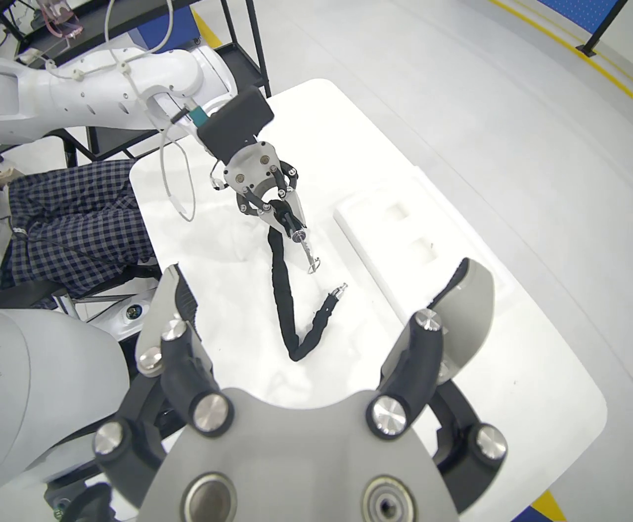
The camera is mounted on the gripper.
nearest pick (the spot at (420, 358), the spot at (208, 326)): The spot at (420, 358).
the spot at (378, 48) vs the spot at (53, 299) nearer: The spot at (53, 299).
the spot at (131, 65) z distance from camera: 0.259 m.
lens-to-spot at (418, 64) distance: 1.534 m.
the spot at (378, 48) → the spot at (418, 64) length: 0.312 m.
